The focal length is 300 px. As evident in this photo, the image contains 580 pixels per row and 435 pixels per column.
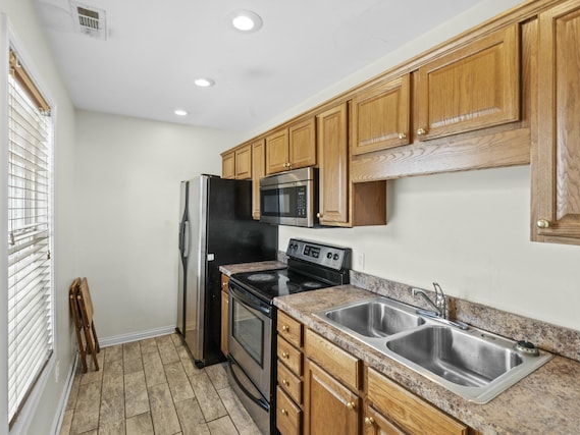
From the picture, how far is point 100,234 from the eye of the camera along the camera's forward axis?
10.5 ft

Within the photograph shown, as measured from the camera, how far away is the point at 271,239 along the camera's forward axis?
3244 millimetres

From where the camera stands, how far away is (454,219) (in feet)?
5.45

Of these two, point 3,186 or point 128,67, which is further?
point 128,67

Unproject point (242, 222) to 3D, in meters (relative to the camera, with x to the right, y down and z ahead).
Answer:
(-0.49, 0.05, 3.03)

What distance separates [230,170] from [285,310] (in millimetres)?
2103

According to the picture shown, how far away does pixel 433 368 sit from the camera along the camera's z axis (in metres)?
1.52

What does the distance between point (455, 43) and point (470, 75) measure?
0.17 m

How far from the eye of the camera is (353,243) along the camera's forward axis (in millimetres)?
2308

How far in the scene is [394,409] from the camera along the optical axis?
1.17 metres

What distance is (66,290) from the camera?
2479mm

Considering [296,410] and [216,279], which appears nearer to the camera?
[296,410]

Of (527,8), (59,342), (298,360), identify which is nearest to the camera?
(527,8)

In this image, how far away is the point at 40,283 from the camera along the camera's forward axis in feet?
5.86

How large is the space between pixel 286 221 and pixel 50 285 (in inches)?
65.4

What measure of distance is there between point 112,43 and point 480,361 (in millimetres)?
2681

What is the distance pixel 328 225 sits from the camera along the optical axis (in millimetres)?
2085

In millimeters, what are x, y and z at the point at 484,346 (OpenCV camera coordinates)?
(879, 586, 1385)

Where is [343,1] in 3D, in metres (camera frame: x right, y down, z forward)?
(0.26, -1.07, 1.50)

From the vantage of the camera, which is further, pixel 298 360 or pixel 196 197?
pixel 196 197

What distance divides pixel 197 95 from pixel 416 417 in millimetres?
2756

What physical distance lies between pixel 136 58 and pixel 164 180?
1664mm

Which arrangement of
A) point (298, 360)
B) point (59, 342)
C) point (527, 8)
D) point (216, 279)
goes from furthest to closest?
point (216, 279), point (59, 342), point (298, 360), point (527, 8)
